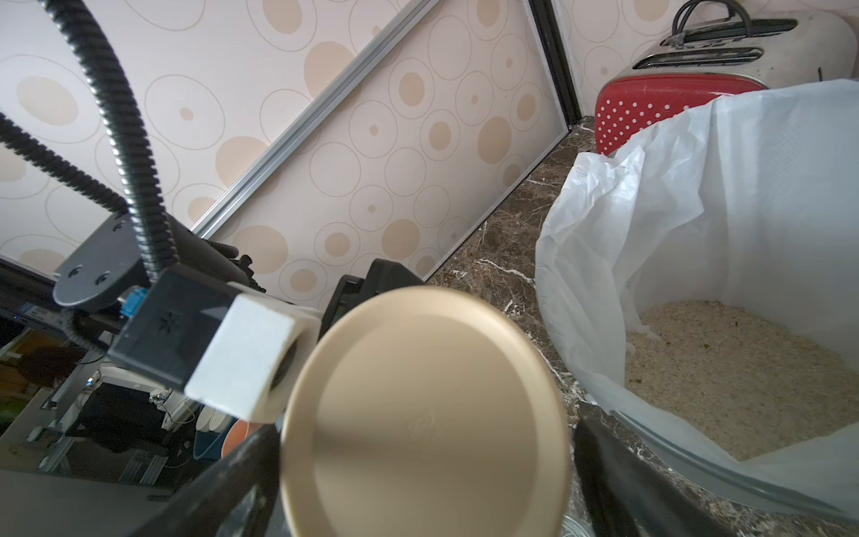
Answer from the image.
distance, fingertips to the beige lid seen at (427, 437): 1.3 centimeters
